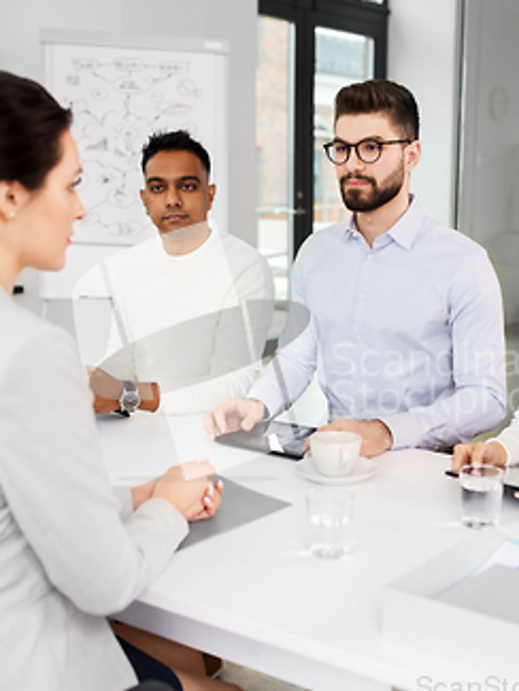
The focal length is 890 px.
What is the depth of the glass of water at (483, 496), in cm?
142.3
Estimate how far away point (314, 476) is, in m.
1.674
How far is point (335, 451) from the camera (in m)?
1.642
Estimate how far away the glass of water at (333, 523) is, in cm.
131.7
